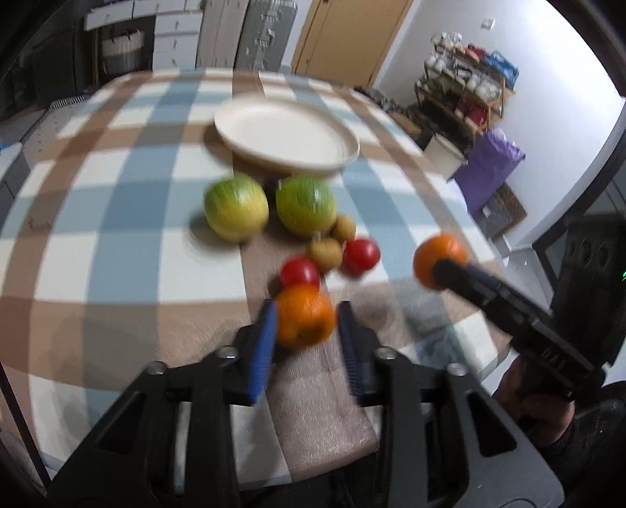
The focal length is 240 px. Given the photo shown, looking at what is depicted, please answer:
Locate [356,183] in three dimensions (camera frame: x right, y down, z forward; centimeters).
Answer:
(6.4, -8.0, 29.9)

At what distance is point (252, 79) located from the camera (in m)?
0.446

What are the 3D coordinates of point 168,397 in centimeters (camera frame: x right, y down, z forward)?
(-4.9, 5.4, 6.2)

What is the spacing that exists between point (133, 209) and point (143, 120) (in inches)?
7.20

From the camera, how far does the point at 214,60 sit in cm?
127.1

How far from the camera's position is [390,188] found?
323mm

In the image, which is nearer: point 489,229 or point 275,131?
point 275,131

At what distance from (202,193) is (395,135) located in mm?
454

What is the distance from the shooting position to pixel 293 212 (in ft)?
0.606

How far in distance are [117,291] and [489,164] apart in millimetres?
1523

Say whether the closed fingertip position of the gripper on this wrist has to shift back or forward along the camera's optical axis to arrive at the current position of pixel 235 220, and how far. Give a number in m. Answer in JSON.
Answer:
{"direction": "forward", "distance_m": 0.031}

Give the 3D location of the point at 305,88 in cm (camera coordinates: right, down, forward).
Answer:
(-0.3, -37.4, 49.0)

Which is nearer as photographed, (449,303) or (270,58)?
(449,303)

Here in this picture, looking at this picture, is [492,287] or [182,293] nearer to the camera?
[492,287]

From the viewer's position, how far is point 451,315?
0.722 feet

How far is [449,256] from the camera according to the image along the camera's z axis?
0.138m

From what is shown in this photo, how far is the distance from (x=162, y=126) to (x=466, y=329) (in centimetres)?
45.5

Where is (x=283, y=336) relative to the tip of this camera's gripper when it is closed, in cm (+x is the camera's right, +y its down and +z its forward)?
(-1.3, 1.8, 0.1)

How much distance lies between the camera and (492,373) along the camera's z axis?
0.622 ft

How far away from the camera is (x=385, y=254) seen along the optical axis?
240 millimetres

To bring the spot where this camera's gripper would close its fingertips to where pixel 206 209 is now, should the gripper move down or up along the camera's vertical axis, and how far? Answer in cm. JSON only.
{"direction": "up", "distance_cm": 6.1}

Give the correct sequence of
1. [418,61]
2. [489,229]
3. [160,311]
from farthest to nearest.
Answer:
[418,61] → [489,229] → [160,311]

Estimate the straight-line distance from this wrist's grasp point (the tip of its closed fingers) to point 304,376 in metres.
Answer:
0.056

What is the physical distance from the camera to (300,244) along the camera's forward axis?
0.212 meters

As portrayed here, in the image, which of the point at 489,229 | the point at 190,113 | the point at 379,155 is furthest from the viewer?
the point at 489,229

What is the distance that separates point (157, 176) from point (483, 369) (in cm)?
41.1

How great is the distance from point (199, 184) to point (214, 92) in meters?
0.270
